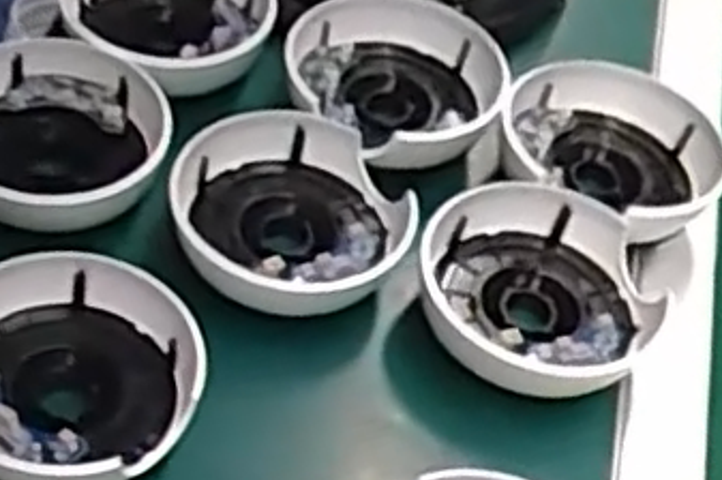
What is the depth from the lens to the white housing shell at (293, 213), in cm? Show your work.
Edge pixels: (169, 208), (419, 208)
True size across the line of sight ≈ 12.6 cm
Apparent size = 419 − 169 = 250 px
Focal length ≈ 1220 px
Distance from the camera = focal length × true size ÷ apparent size = 1220 × 12.6 ÷ 250 = 61.5 cm
